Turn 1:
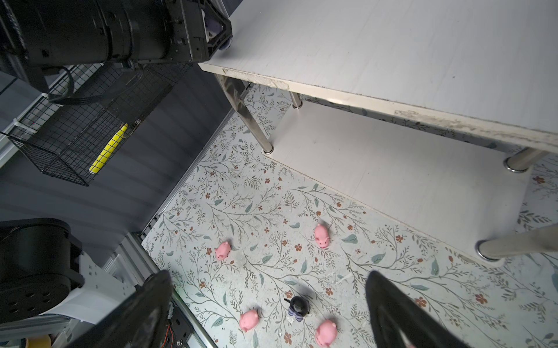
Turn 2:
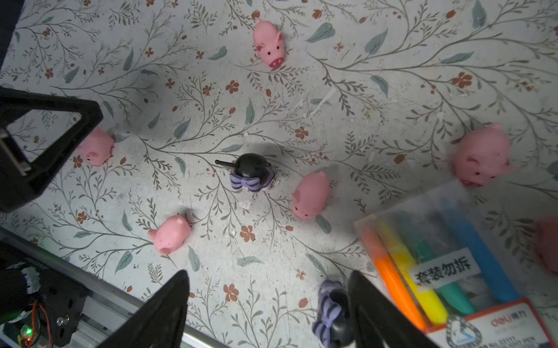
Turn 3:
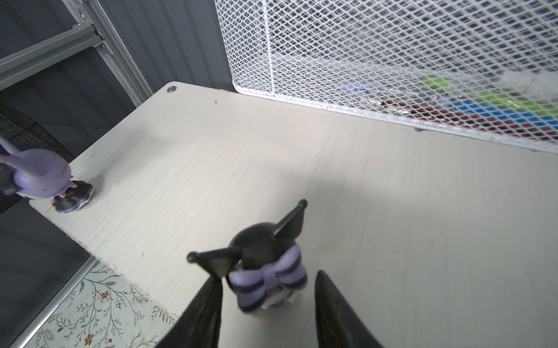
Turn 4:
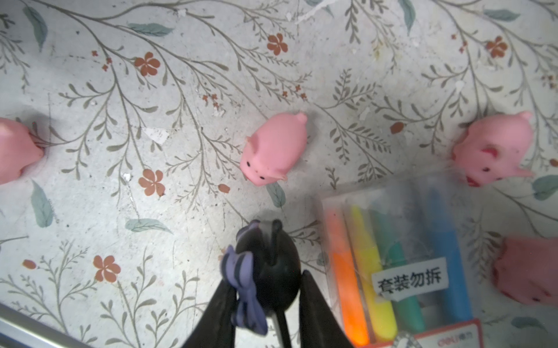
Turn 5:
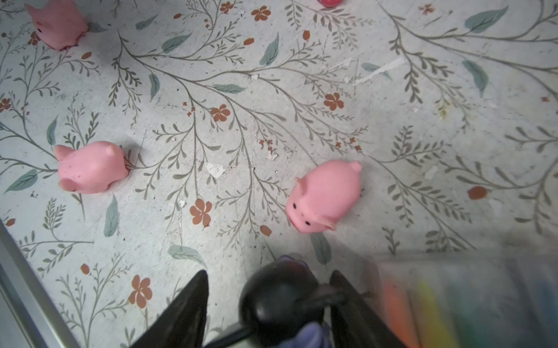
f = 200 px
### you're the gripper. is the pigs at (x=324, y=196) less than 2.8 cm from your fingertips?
No.

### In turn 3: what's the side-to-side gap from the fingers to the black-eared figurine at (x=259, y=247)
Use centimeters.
Roughly 0.3 cm to the left.

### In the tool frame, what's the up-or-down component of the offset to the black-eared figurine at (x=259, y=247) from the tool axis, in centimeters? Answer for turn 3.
2.1 cm up.

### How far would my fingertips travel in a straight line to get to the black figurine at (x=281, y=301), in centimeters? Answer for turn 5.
2.0 cm.

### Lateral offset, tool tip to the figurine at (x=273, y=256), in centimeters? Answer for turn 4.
It comes to 0.3 cm to the right.

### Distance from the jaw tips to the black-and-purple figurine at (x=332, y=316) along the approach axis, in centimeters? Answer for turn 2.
2.1 cm ahead.

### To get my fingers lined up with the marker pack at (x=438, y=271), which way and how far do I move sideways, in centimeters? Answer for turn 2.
14.3 cm to the right, roughly.

